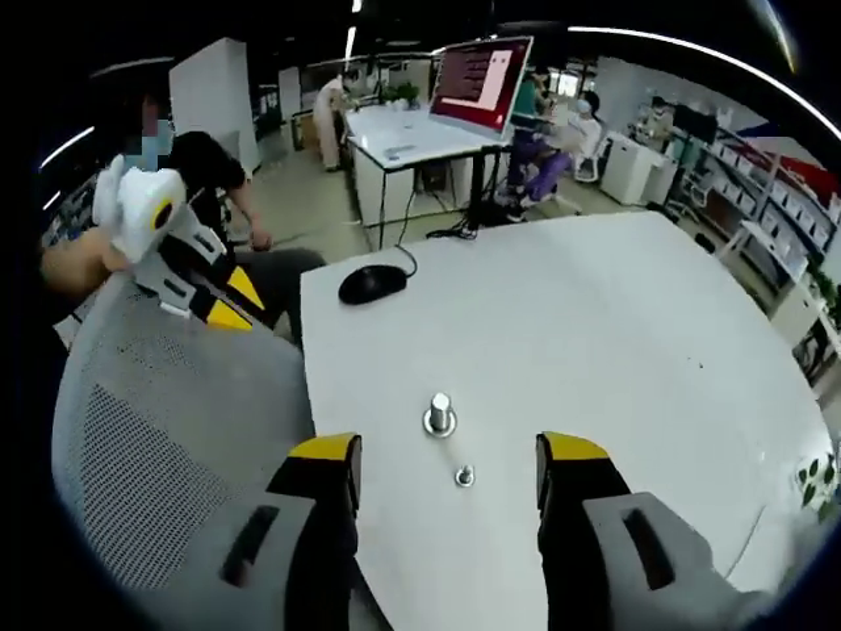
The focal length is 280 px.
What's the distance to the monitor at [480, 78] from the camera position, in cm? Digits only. 43.1
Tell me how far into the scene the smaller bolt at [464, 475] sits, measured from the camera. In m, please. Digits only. 0.255
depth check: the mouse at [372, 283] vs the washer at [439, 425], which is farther mouse
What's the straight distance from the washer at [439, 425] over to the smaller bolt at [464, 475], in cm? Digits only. 6.1
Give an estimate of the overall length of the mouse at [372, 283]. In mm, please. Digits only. 110
